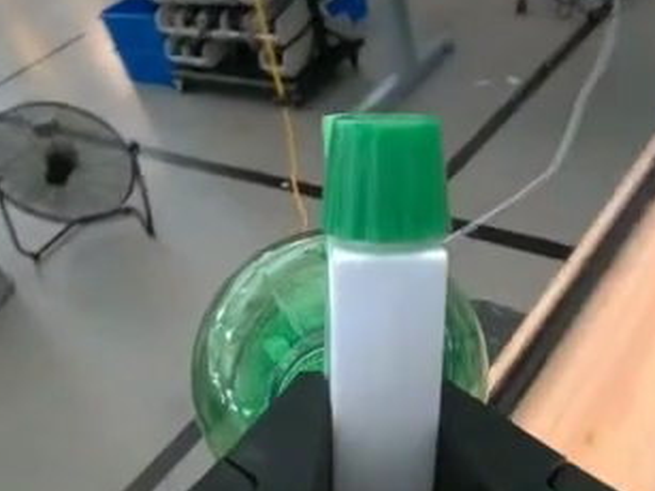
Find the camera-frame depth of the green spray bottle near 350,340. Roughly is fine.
Looks like 9 cm.
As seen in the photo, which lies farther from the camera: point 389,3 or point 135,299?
Point 389,3 is further.
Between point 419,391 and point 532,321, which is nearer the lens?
Point 419,391 is the nearer one.
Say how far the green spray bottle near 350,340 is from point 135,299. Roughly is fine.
They're about 240 cm apart.
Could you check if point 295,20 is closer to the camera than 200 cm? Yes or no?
No.
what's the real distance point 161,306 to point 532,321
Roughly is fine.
Looks like 183 cm.
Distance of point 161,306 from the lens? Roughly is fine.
Around 232 cm.
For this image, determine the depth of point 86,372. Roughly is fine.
It's about 214 cm away.
